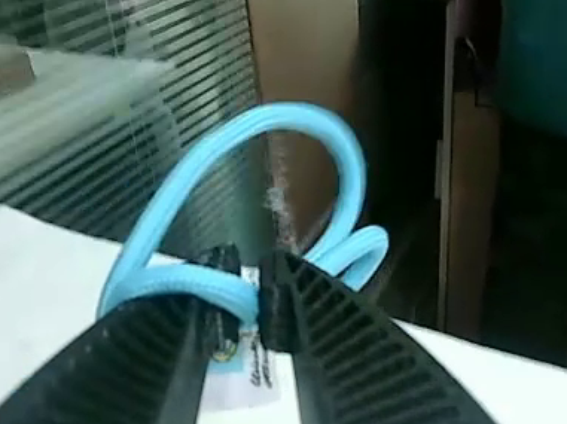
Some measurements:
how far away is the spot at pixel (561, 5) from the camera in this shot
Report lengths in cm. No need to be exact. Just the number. 81
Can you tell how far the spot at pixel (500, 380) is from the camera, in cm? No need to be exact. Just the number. 51
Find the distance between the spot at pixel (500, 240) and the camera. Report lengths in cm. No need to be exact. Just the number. 111
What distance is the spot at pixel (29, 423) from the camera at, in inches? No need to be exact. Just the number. 3
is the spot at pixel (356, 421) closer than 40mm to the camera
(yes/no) no
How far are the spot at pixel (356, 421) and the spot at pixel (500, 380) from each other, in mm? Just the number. 456
